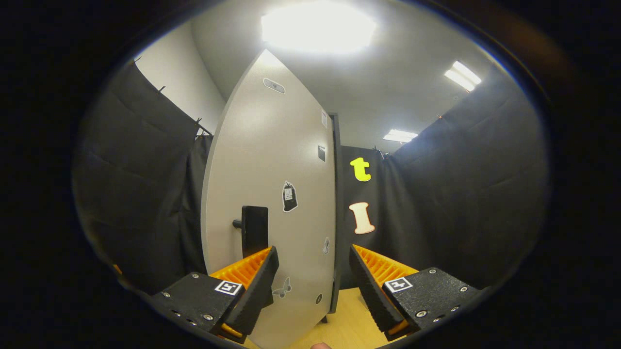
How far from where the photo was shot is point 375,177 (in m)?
0.463

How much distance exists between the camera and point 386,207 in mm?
396

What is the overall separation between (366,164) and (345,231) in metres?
0.254

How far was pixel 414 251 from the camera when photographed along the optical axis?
0.274 metres

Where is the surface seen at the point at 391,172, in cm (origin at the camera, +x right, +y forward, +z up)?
(25.5, 44.8, 1.9)

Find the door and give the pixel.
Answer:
(276, 203)

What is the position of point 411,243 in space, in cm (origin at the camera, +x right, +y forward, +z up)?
(24.5, 29.1, -18.2)

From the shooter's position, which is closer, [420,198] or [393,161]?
[420,198]

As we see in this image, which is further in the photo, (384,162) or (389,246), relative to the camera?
(384,162)

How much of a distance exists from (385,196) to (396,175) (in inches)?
3.20

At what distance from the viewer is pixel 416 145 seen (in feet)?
1.109

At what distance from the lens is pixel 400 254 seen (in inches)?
11.74

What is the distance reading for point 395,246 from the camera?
318mm

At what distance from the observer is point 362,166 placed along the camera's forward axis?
0.479 m

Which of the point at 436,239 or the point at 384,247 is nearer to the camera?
the point at 436,239

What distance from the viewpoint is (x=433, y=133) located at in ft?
0.904

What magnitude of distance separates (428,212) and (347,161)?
0.297 m

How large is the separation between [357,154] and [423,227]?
0.332m

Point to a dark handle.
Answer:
(252, 230)
